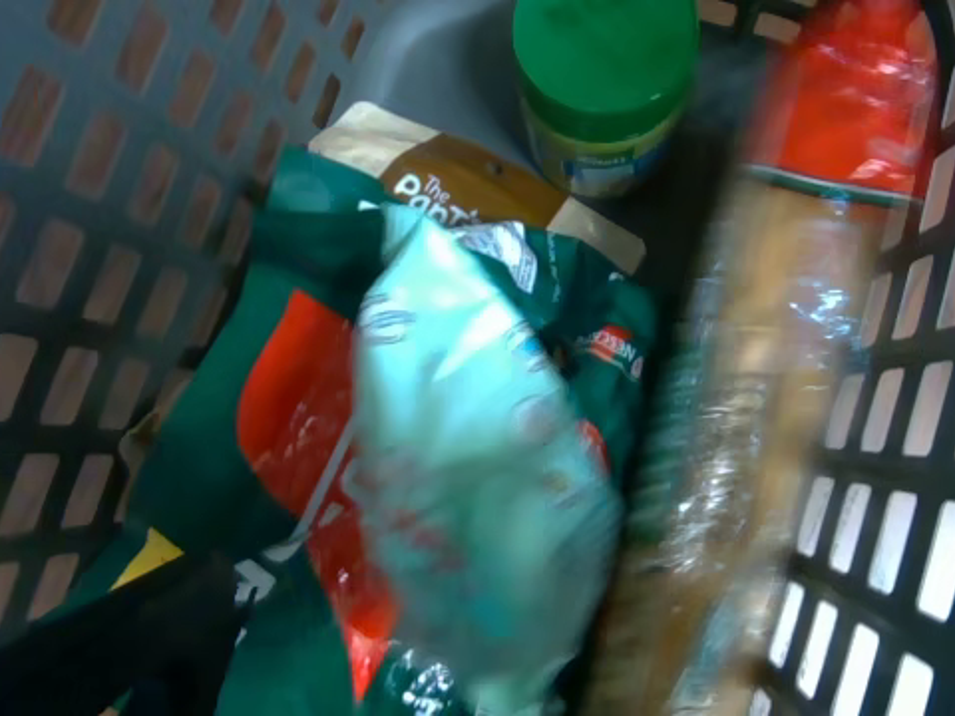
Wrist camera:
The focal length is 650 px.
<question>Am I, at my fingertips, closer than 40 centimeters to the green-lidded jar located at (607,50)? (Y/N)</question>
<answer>Y</answer>
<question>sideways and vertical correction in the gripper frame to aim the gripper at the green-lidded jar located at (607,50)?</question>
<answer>right 2.1 centimeters, up 7.0 centimeters</answer>
